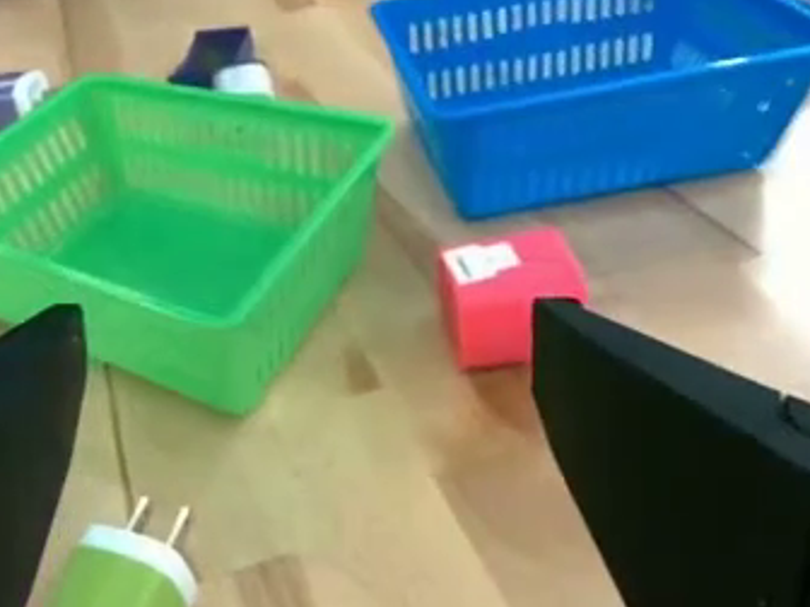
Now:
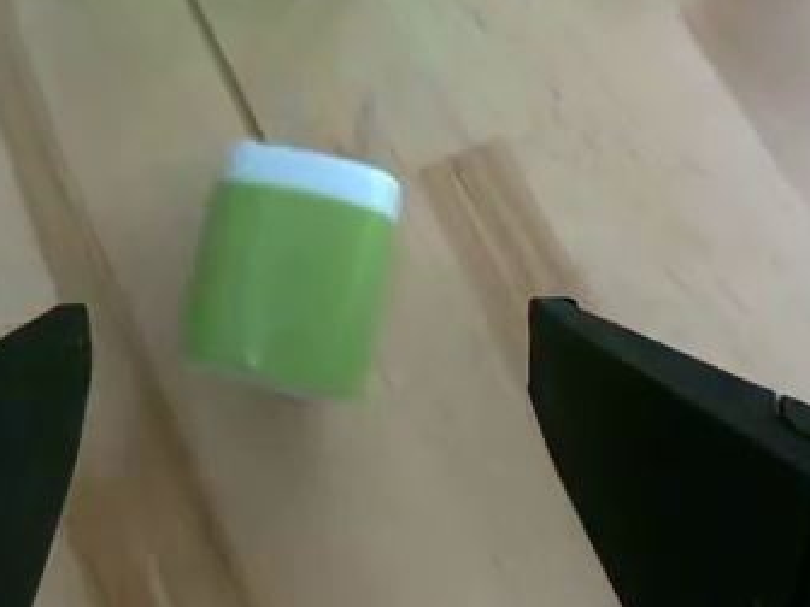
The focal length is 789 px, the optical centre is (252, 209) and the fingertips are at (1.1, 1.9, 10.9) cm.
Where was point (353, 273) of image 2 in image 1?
out of view
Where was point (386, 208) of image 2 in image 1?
[170, 572]
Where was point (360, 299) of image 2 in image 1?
out of view
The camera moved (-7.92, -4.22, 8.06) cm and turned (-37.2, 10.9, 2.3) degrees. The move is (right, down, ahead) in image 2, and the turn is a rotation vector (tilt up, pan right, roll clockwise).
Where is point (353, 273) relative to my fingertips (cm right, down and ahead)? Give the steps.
Same point in image 1: out of view, so can't triangulate
Estimated depth ≈ 11.7 cm
Right of the camera = (x - centre x) * depth / focal length = (353 - 252) * 11.7 / 789 = 1.5 cm
Down from the camera = (y - centre y) * depth / focal length = (273 - 209) * 11.7 / 789 = 0.9 cm
Offset = (right, down, depth) - fingertips = (1.5, 0.9, 11.7) - (1.1, 1.9, 10.9) = (0.4, -1.0, 0.8) cm
If I closed now, would that point be between the fingertips? maybe
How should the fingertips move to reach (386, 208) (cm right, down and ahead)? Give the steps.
Same point in image 1: (170, 572)
Lens distortion: small
Corrected for the turn = (170, 572) rotated by (37.2, -10.9, -2.3) degrees = (24, 42)
Shift in x = 24 - 386 = -362 px
Pixels from centre = 24 - 252 = -228 px
Depth = (focal length * move right - pixels from centre * move ahead) / shift = (789 * (-7.92) - (-228) * 8.06) / (-362) = (-6248.88 - (-1837.68)) / (-362) = -4411.2 / (-362) = 12.2 cm
Right of the camera = (x - centre x) * depth / focal length = (386 - 252) * 12.2 / 789 = 2.1 cm
Down from the camera = (y - centre y) * depth / focal length = (208 - 209) * 12.2 / 789 = 0.0 cm
Offset = (right, down, depth) - fingertips = (2.1, 0.0, 12.2) - (1.1, 1.9, 10.9) = (1.0, -1.9, 1.3) cm
If I closed now, would that point be between the fingertips? no
